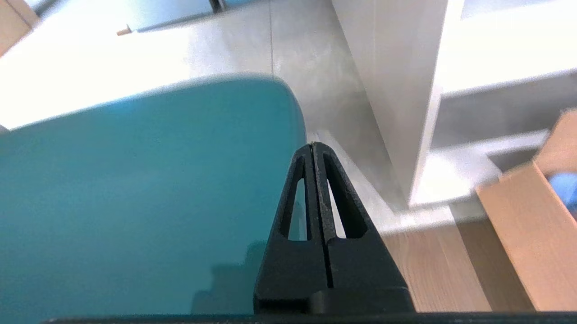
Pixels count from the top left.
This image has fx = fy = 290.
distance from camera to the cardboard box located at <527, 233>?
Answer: The estimated depth of the cardboard box located at <527, 233> from the camera is 569 mm.
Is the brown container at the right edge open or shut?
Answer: It is open, with something blue visible inside.
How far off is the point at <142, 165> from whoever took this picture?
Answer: The z-distance from the camera to the point at <142, 165> is 280 mm.
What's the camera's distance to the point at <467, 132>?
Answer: The point at <467, 132> appears at a camera distance of 822 mm.
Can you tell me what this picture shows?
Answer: A black gripper points out over a smooth teal surface, with a pale shelving unit, an open cardboard box and a floor that is part grey and part wood-look beyond it.
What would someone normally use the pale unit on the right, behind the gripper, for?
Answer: It looks like a shelving unit, which is normally used for storing or displaying things.
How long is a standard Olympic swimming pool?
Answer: A standard Olympic swimming pool is 50 metres long.
